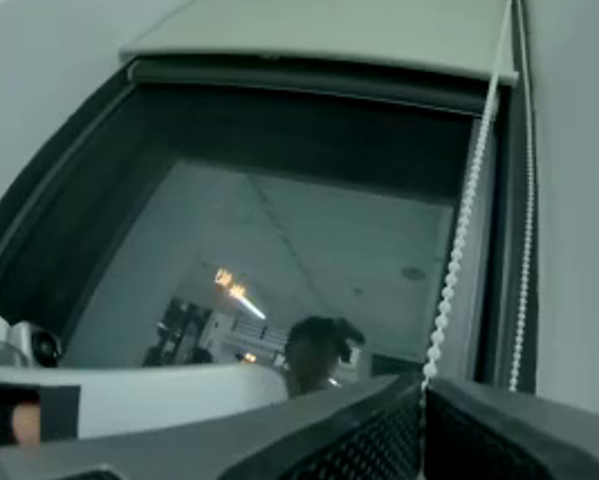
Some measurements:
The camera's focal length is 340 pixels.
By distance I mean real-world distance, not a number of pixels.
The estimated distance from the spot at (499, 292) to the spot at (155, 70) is 67.4cm.
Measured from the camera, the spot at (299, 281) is 36.6cm away.
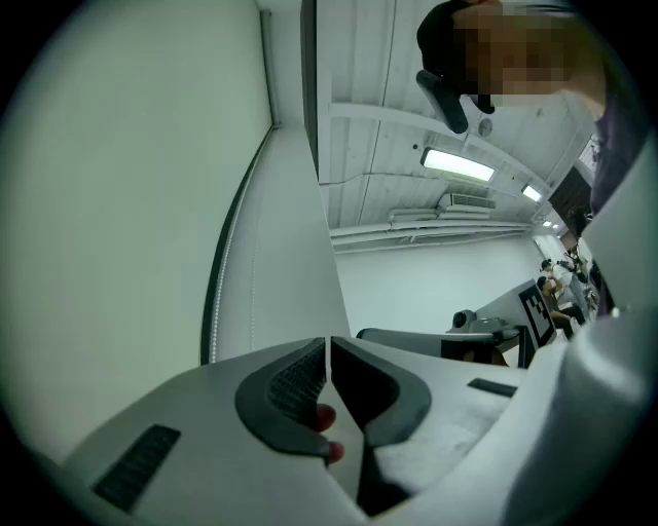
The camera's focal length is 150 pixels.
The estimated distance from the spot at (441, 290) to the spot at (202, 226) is 283.8cm.
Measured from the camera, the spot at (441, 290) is 214.6cm away.
